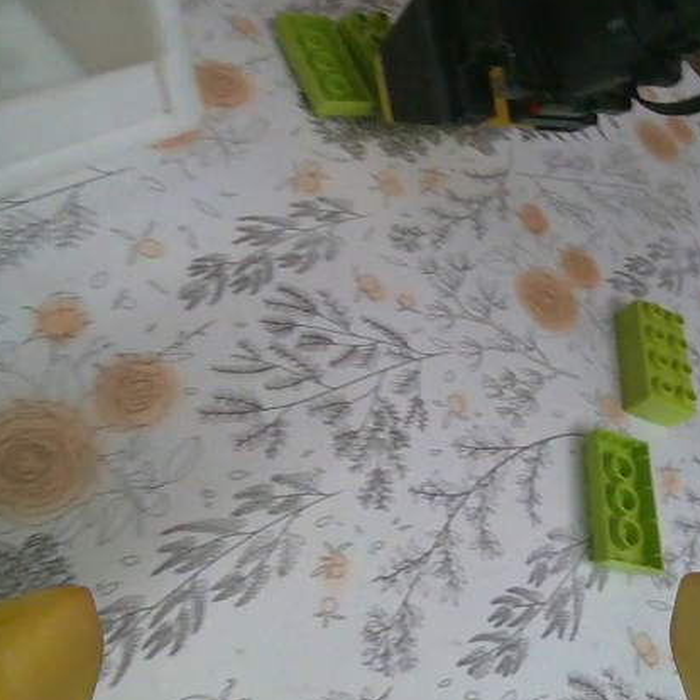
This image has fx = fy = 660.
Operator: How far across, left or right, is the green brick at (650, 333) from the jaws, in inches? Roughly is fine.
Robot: 6 in to the right
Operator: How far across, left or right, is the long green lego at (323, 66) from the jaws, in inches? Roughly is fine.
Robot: 1 in to the left
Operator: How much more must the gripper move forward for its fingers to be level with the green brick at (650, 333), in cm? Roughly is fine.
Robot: Roughly 25 cm
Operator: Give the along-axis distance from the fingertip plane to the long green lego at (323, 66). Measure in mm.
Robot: Roughly 312 mm
